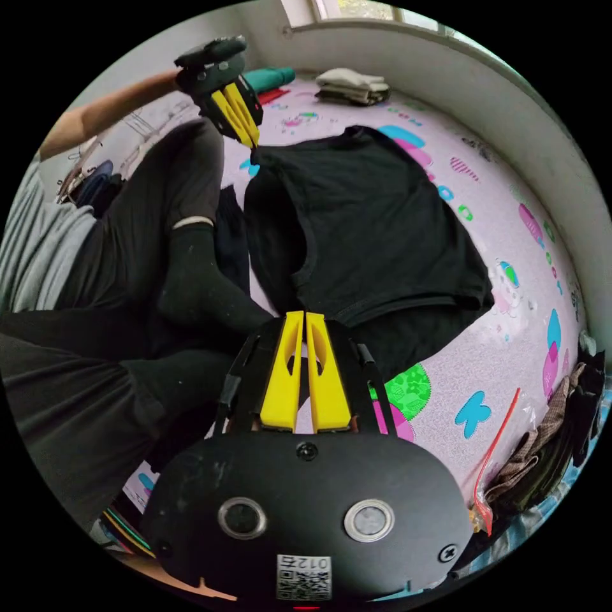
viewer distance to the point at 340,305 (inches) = 11.4
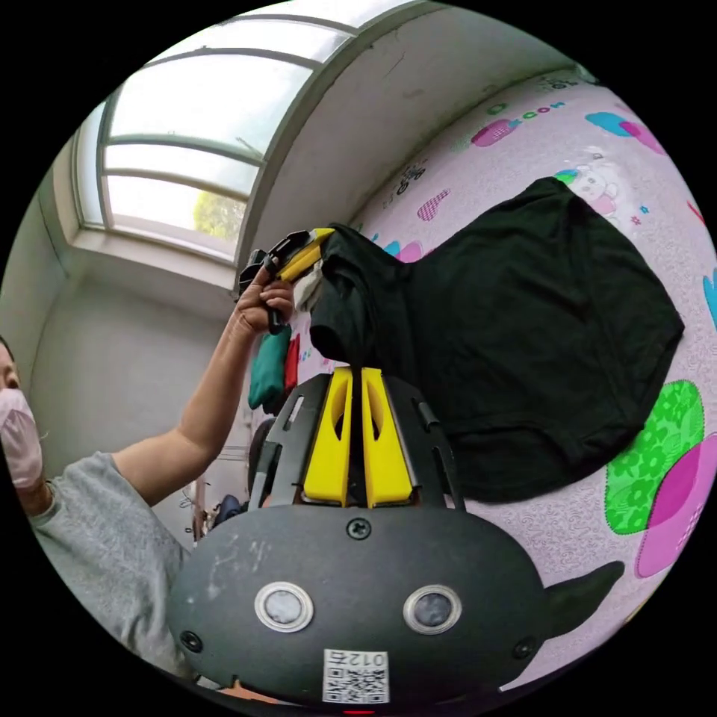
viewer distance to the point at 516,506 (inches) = 6.5
